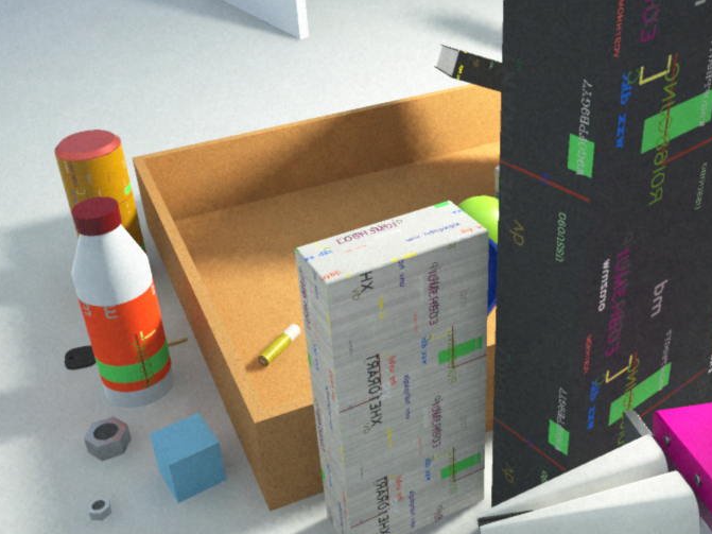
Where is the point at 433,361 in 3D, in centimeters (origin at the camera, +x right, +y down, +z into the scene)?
(4.2, 5.1, 46.8)

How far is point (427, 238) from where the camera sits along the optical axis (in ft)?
1.438

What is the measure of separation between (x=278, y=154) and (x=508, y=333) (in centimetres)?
47.6

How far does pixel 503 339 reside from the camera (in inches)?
17.94

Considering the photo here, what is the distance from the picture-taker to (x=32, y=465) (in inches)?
23.73

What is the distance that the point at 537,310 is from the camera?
42.4cm

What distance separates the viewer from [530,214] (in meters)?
0.401

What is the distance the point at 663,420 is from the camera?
1.296 feet

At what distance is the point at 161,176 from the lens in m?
0.839

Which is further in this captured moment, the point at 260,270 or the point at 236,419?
the point at 260,270

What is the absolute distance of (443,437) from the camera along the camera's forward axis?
502mm

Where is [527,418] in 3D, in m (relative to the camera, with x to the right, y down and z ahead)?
(0.092, 0.081, 0.465)

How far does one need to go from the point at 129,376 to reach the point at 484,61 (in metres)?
0.370

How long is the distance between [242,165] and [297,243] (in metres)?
0.109

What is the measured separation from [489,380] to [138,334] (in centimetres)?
24.4

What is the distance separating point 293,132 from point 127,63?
0.514 meters

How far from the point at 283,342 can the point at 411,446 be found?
0.687 ft

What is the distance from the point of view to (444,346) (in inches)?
18.38

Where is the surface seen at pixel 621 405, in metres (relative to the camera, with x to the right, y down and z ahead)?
(0.142, 0.074, 0.464)
